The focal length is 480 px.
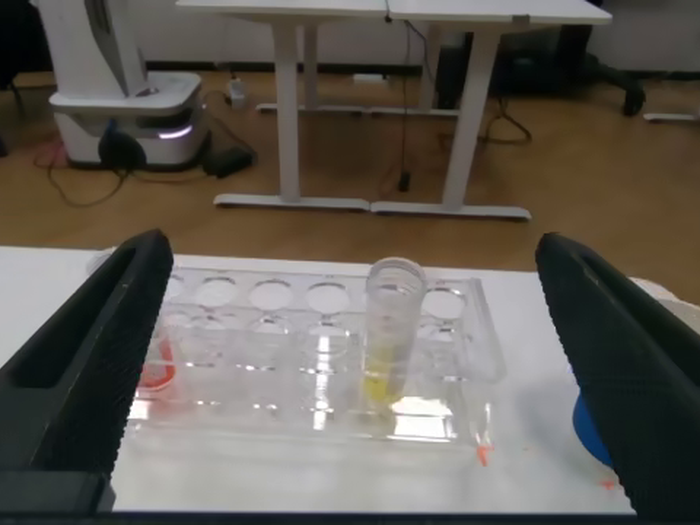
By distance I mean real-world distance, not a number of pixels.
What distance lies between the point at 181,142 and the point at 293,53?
28.74 inches

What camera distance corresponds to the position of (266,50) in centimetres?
309.2

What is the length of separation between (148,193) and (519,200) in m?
1.495

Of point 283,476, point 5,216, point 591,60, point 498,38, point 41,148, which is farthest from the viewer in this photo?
point 591,60

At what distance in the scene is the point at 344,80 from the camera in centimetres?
295.5

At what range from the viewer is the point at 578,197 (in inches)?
78.23

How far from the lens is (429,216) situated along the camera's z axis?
5.980ft

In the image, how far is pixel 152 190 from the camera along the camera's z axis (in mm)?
1878

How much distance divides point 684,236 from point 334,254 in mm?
1295

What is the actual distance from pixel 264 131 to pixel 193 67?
3.970 ft

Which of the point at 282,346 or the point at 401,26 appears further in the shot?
the point at 401,26

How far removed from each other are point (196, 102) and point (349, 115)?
2.686ft

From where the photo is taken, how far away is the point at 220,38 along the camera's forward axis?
303.1 centimetres

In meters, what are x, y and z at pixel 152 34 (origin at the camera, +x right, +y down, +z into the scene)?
(-1.281, -1.478, 2.982)

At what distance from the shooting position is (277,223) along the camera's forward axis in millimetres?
1740

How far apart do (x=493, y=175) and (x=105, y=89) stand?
1.653 metres

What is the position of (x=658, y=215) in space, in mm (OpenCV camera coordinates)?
(1197, -184, 1916)

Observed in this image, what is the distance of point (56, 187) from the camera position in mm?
1866

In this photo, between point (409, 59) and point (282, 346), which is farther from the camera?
point (409, 59)

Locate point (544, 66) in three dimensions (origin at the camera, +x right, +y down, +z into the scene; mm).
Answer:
(1104, -1117, 2772)

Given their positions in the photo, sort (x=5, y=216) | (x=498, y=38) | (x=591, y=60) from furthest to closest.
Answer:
(x=591, y=60) → (x=5, y=216) → (x=498, y=38)

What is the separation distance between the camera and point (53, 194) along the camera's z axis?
5.994 feet

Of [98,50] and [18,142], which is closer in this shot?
[98,50]
